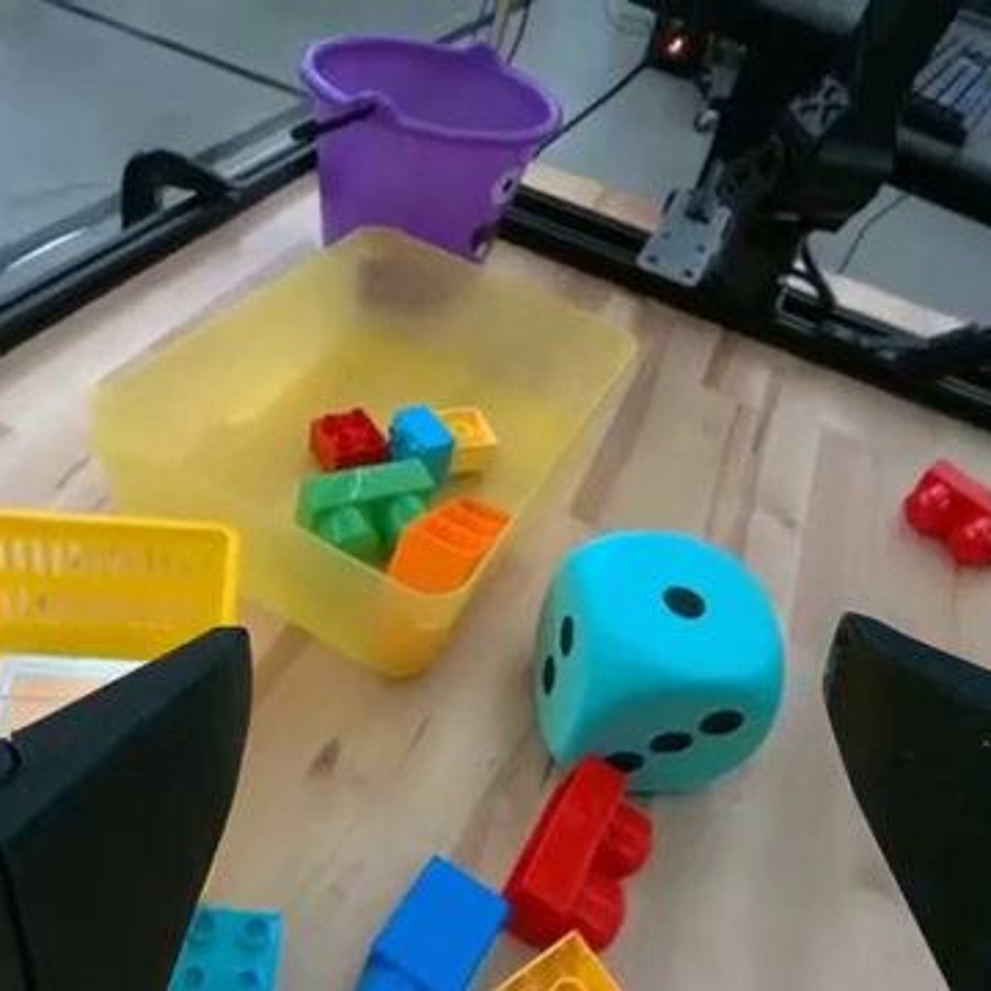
to point at the teal die at (656, 678) how must the gripper move in left right and up down Answer: right by 0.060 meters, then down by 0.114 meters
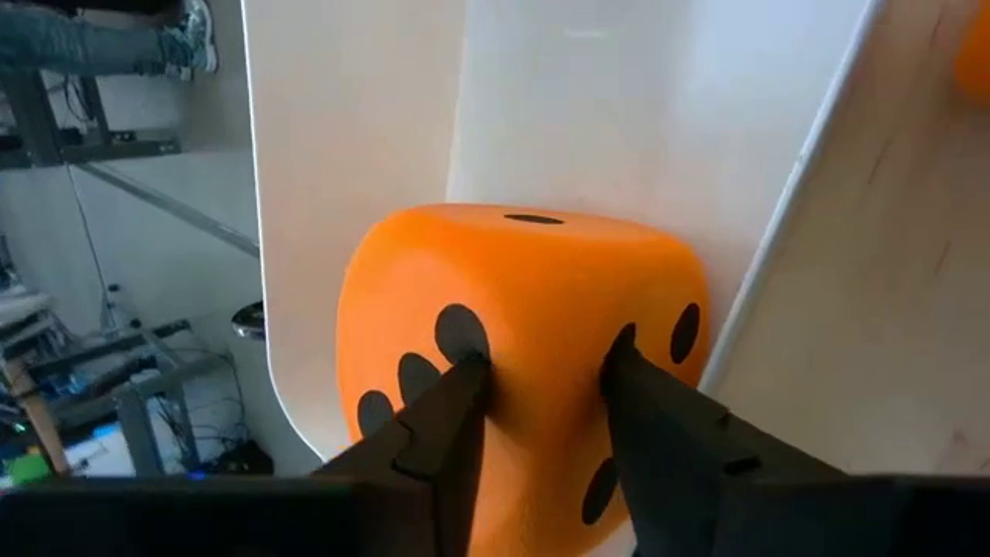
to point at the orange dotted die at (517, 285) how must the gripper move in left right and up down Answer: left by 0.007 meters, then up by 0.023 meters
